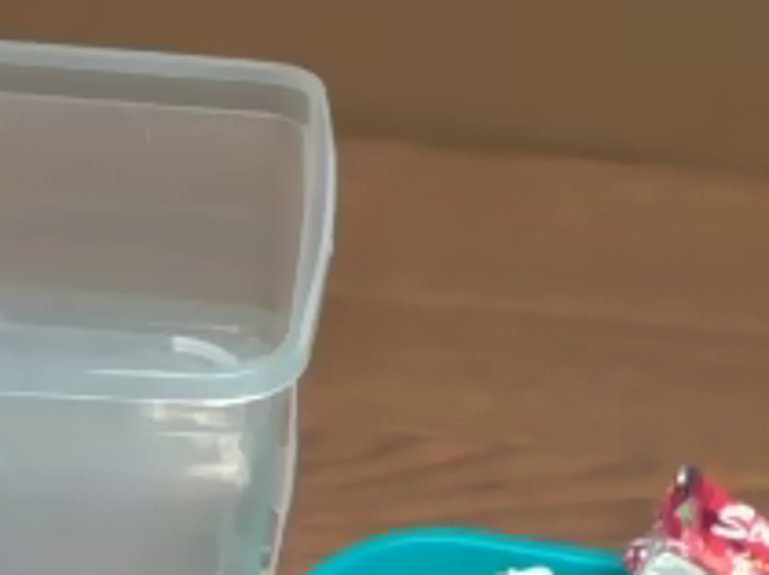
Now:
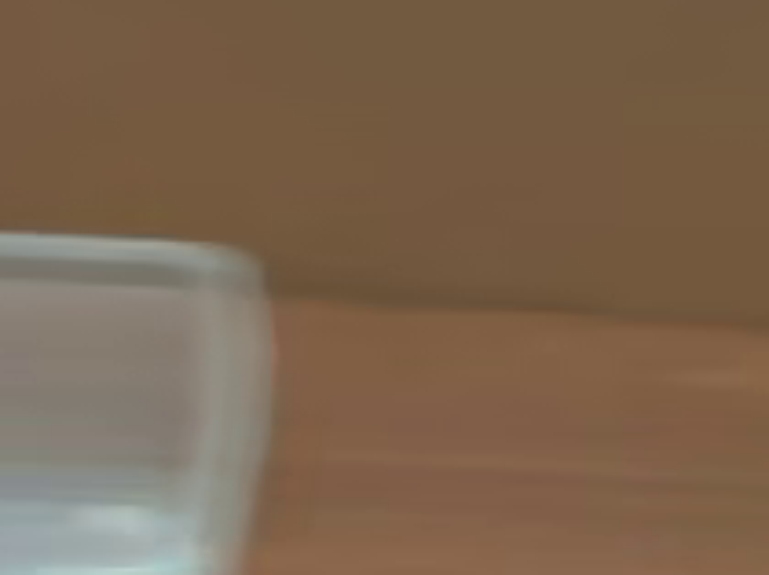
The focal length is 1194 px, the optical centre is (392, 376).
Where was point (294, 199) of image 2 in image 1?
[371, 32]
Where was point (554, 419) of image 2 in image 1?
[634, 267]
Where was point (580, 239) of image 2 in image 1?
[667, 83]
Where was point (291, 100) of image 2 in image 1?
out of view
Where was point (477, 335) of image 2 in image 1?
[556, 179]
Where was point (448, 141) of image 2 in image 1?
out of view
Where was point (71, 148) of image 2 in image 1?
out of view
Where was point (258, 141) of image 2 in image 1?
out of view
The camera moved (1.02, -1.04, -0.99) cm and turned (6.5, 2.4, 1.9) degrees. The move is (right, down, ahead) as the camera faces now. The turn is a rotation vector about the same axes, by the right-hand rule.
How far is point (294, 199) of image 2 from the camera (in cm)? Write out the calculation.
Same point in image 1: (371, 32)
Lens distortion: small
Corrected for the turn = (371, 32) rotated by (-6.5, -2.4, -1.9) degrees = (313, 176)
Disparity in y = 176 - 199 = -23 px
Pixels from centre = 176 - 376 = -200 px
Depth = (focal length × move down - pixels from centre × move ahead) / disparity = (1194 × (-1.04) - (-200) × (-0.99)) / (-23) = (-1241.76 - 198) / (-23) = -1439.76 / (-23) = 62.6 cm
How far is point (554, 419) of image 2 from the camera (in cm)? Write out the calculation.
Same point in image 1: (634, 267)
Lens distortion: small
Corrected for the turn = (634, 267) rotated by (-6.5, -2.4, -1.9) degrees = (580, 396)
Disparity in x = 580 - 554 = 26 px
Pixels from centre = 580 - 392 = 188 px
Depth = (focal length × move right - pixels from centre × move ahead) / disparity = (1194 × 1.02 - 188 × (-0.99)) / 26 = (1217.88 - (-186.12)) / 26 = 1404 / 26 = 54.0 cm
